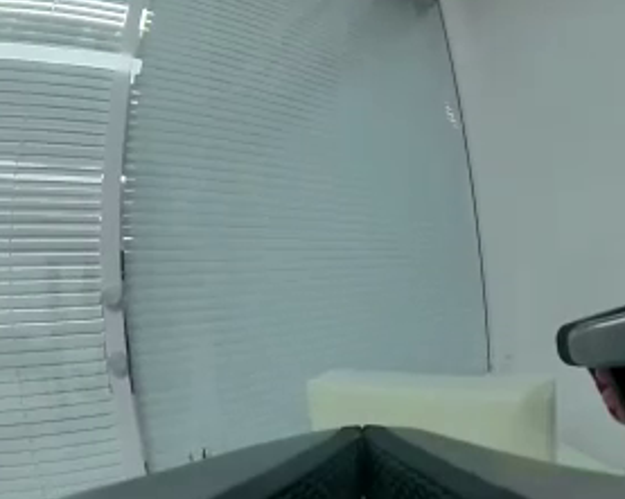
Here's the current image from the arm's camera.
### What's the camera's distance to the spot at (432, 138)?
43.1 in

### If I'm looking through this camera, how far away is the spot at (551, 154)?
40.4 in

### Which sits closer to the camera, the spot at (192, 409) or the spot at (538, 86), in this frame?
the spot at (192, 409)

